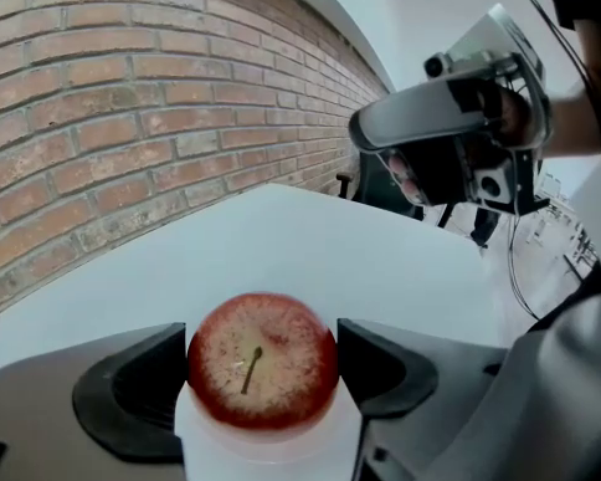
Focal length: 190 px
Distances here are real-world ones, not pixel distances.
Tell me the distance between pixel <173, 131> and pixel <221, 159>. Roughly 13.8 cm in a straight line.
Please identify which of pixel <221, 159> and pixel <397, 277> is nearest the camera. The nearer one is pixel <397, 277>.
Which is closer: pixel <173, 131>, pixel <281, 172>? Pixel <173, 131> is in front.
Compute the depth of pixel <212, 351> in camera coordinates. It's about 7.4 cm away.
How far away does pixel <348, 111> sit from the point where this was shot? 101.7 cm from the camera.
What's the camera depth reading for pixel <261, 249>? Approximately 30.0 cm.
distance pixel <212, 351> and pixel <281, 172> Straight line: 63.0 cm.
